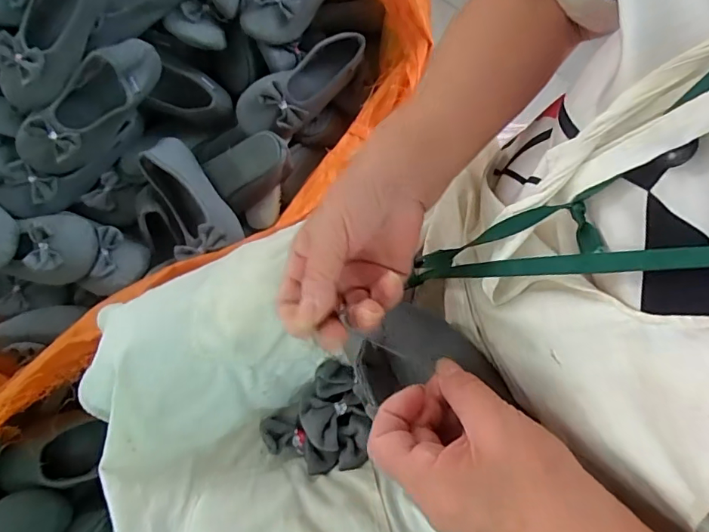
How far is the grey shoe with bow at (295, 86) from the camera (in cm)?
73.6
